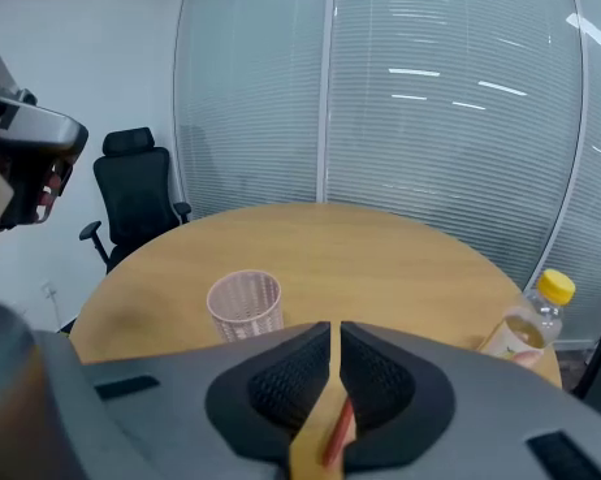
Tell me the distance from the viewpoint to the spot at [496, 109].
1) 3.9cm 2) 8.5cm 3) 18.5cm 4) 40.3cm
4
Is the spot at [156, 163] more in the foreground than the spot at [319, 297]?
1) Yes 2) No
2
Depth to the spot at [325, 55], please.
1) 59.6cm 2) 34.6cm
1
